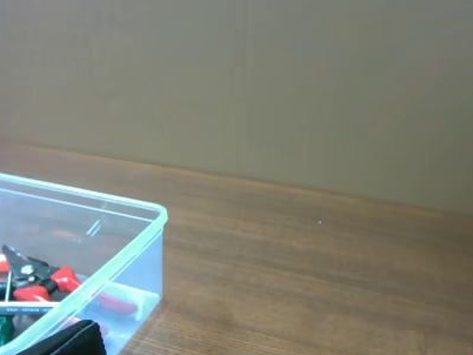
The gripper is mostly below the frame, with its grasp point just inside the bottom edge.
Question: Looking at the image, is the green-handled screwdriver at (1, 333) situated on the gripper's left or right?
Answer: Left

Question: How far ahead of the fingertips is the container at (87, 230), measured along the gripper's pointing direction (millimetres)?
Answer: 253 mm

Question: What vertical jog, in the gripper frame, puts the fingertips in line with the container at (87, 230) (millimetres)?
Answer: Down: 109 mm

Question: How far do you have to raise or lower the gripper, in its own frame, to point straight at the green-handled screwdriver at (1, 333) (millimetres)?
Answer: Down: 149 mm

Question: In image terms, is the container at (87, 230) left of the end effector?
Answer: Yes

